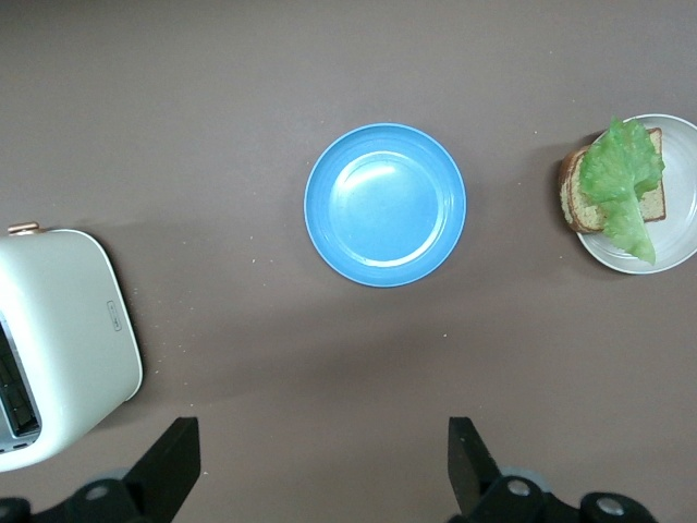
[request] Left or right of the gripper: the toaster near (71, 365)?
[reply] left
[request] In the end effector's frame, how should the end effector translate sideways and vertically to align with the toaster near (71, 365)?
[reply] 10.5 in left; 2.3 in down
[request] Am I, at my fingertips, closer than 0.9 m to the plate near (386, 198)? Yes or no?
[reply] yes
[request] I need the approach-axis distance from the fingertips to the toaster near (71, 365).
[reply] roughly 9.6 in
